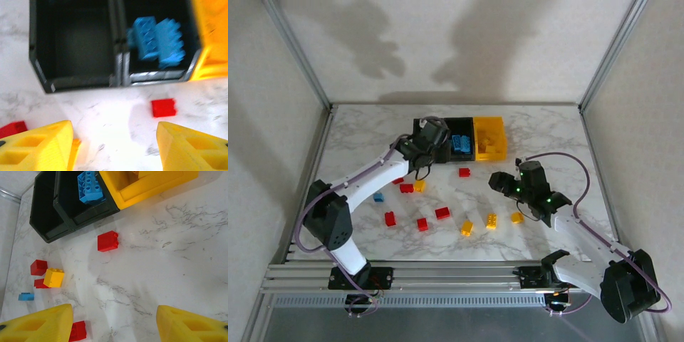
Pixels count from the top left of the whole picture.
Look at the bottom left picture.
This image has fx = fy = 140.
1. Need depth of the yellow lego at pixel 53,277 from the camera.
33.4 cm.
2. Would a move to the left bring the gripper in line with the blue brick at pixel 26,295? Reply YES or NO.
YES.
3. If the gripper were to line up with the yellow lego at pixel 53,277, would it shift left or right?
Left.
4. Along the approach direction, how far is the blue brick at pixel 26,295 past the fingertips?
25.7 cm.
